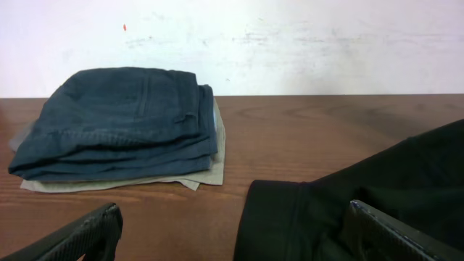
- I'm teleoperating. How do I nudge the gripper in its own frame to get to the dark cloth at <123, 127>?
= left by 15.3 cm, down by 6.8 cm, forward by 22.4 cm
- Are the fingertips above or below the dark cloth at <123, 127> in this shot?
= below
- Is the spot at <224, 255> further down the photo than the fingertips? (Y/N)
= Y
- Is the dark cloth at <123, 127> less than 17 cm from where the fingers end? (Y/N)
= N
